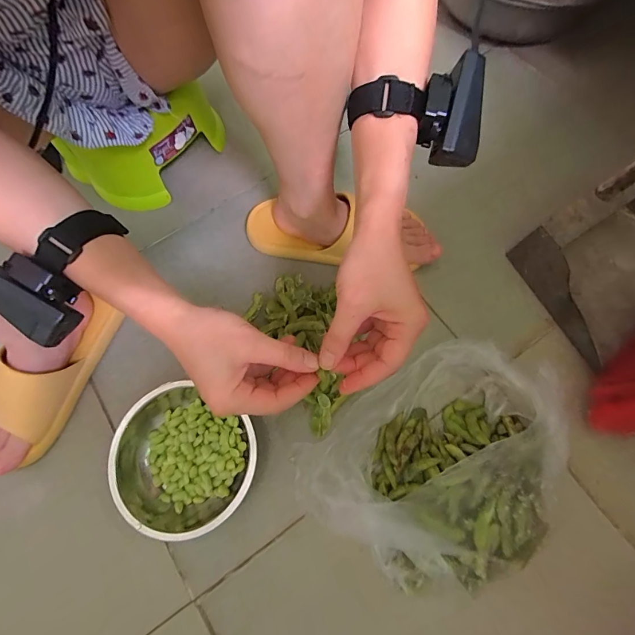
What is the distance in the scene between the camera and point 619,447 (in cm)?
40.1

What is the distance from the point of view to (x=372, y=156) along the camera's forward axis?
26.2 centimetres

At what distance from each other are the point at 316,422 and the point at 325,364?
173 millimetres

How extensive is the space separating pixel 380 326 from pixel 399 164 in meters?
0.121

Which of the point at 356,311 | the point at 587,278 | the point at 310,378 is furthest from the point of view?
the point at 587,278

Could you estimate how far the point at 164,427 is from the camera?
419 mm

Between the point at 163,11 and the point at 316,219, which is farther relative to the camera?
the point at 316,219

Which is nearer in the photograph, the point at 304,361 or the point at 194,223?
the point at 304,361

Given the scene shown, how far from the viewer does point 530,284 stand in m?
0.463

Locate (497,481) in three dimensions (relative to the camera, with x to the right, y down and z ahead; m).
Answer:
(0.175, 0.161, 0.355)

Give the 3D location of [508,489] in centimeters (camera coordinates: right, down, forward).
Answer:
(18.5, 16.8, 35.3)

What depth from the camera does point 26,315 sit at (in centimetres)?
24.1

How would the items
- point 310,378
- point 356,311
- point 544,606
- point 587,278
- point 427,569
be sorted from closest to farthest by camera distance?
point 356,311 → point 310,378 → point 427,569 → point 544,606 → point 587,278

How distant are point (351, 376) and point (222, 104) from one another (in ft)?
1.757

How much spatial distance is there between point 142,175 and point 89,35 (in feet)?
0.628

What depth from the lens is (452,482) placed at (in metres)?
0.360

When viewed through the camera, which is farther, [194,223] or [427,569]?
[194,223]

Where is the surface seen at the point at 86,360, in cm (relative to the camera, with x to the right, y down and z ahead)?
(-28.2, 5.2, 43.6)

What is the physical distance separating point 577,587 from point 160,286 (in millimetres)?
501

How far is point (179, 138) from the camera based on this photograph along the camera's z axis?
1.562 feet

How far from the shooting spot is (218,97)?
58.4cm

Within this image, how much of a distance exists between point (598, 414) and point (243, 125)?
2.077 ft

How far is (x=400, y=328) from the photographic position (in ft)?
0.832
